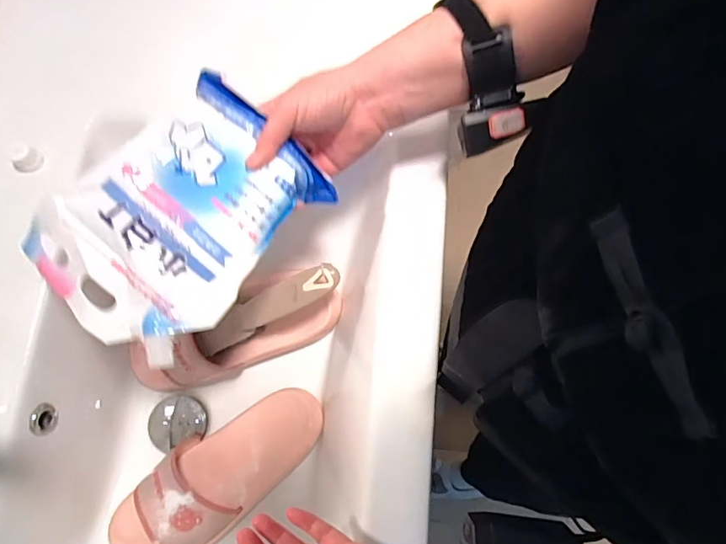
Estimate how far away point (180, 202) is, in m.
0.360
